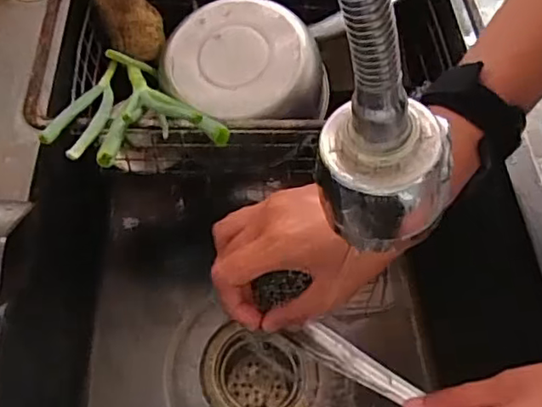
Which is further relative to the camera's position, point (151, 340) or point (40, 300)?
point (151, 340)

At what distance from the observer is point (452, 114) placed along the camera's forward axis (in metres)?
0.328

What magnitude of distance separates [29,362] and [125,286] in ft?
0.450

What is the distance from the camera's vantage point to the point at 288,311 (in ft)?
1.156

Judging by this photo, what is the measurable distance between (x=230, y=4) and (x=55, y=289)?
401 millimetres

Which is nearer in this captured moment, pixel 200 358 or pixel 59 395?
pixel 200 358

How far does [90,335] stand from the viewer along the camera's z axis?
0.713 metres

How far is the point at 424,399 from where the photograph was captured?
0.324 m

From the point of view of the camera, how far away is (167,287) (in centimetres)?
74.6

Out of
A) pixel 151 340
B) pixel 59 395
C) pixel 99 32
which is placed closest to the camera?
pixel 99 32

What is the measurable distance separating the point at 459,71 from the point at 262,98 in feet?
0.595

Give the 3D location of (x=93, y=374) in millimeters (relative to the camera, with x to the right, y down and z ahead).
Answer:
(-220, 209, 719)

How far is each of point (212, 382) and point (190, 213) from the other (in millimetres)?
244

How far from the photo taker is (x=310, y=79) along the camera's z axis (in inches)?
18.70

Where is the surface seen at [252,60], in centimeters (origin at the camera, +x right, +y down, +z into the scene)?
(-1.7, -12.2, 48.7)

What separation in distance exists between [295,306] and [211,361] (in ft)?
0.824

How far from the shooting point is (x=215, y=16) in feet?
1.644

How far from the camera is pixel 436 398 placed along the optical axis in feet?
1.046

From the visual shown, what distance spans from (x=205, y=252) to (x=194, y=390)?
0.226 metres

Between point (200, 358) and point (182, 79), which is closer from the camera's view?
point (182, 79)

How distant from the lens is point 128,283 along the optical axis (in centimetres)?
72.9

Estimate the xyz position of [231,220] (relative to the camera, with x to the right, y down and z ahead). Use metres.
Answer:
(-0.025, 0.010, 0.356)

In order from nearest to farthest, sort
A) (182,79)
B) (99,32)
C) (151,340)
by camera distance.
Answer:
(182,79), (99,32), (151,340)
